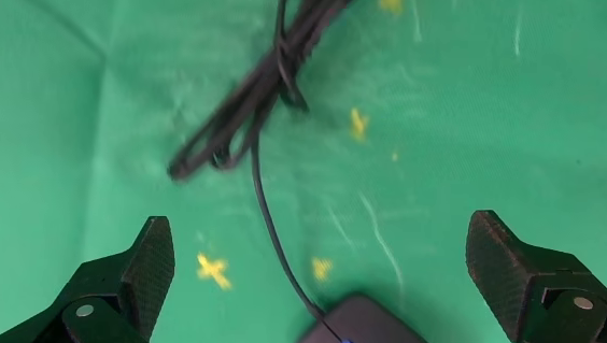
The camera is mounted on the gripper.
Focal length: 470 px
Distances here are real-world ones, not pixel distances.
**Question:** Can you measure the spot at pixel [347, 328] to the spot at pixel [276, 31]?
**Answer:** 16 cm

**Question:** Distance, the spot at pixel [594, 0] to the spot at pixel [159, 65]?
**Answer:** 22 cm

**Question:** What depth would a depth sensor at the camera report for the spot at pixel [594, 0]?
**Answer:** 24 cm

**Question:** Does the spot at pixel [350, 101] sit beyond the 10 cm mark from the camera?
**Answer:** yes

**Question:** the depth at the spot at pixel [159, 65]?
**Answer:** 19 cm

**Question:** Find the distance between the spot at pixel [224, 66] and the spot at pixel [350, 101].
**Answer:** 6 cm

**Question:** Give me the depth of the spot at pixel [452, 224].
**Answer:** 26 cm

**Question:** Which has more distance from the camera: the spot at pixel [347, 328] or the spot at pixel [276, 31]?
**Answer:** the spot at pixel [347, 328]

